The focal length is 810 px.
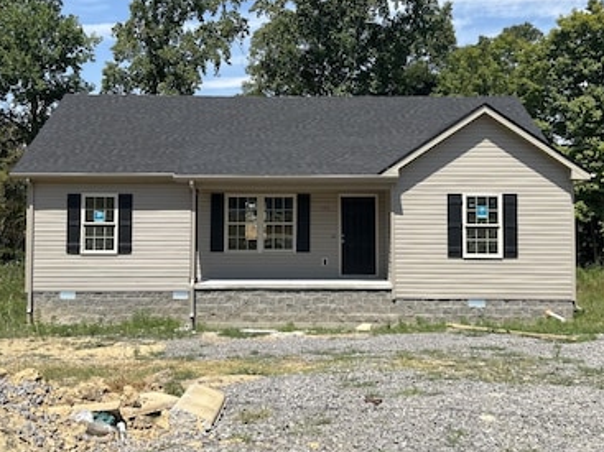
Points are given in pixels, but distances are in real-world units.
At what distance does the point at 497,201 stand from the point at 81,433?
11.5 metres

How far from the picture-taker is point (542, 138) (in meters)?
16.8

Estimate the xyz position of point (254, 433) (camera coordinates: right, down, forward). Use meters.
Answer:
(-0.43, 1.86, 7.42)

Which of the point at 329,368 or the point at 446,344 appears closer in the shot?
the point at 329,368

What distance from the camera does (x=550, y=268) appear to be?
1694cm

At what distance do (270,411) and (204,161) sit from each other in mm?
9914

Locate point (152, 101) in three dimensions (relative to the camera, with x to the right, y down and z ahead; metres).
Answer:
(-3.84, -3.21, 20.53)

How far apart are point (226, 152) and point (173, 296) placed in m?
3.39

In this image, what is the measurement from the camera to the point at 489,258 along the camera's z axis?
662 inches

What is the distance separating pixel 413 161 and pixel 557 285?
393 cm

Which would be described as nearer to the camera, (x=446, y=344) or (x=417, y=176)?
(x=446, y=344)

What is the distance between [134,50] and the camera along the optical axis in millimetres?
31727

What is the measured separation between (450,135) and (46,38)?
19099 mm

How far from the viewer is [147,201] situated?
56.6ft

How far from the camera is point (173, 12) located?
32.7 metres

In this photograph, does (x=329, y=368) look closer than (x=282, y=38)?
Yes

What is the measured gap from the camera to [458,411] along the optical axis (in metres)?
8.10

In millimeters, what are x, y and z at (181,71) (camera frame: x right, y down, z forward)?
(-4749, -6118, 31608)

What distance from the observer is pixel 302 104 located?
2073 cm

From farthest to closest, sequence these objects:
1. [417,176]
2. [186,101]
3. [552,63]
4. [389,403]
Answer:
[552,63], [186,101], [417,176], [389,403]

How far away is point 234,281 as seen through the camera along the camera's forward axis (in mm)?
17140

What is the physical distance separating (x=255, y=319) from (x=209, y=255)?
6.60 ft

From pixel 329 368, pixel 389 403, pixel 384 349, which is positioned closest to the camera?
pixel 389 403
